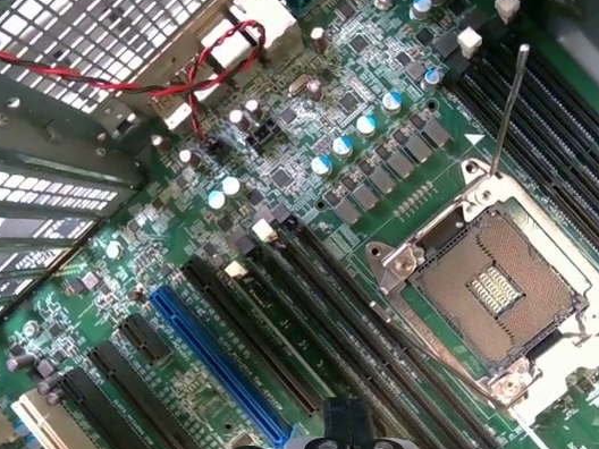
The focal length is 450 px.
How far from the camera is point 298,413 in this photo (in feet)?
0.67

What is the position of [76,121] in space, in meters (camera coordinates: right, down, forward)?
(-0.087, -0.040, 0.177)

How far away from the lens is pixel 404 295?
0.657 ft

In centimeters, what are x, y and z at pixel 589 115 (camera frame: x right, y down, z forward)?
(12.5, -4.7, 19.0)

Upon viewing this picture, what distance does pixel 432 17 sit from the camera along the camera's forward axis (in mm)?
202

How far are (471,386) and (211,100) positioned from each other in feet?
0.56

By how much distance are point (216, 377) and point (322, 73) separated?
0.482 ft

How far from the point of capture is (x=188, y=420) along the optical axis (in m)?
0.21

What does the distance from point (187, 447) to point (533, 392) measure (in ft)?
0.52

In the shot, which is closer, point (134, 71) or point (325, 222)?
point (134, 71)

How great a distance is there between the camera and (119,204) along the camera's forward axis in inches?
8.47

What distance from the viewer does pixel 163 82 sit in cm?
19.6

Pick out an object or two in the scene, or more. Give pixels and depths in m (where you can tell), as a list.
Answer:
- open CPU socket (496, 287): 0.196 m
- socket lever (509, 108)

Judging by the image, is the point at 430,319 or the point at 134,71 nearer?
the point at 134,71

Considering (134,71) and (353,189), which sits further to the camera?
(353,189)

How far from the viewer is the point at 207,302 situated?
203 mm

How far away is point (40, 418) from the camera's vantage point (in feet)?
0.67

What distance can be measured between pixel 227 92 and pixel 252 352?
120 millimetres
